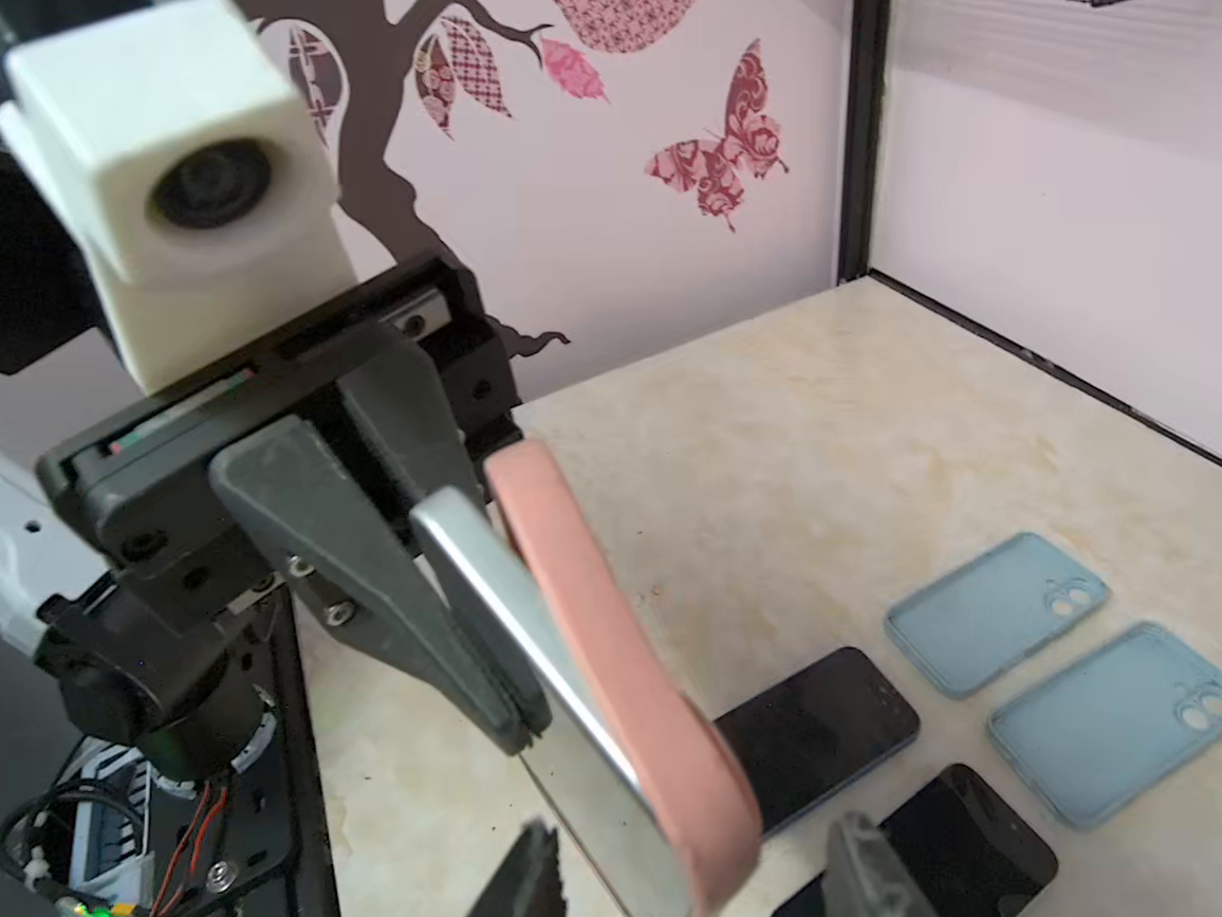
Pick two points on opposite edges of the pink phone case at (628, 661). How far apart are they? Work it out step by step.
Actual size ~ 6.9 cm
Edge pixels: (526, 441), (735, 889)
Size in pixels = sqrt((735 - 526)**2 + (889 - 441)**2) = 494 px
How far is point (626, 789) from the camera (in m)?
0.09
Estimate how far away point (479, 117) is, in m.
0.66
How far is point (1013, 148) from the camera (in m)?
0.72
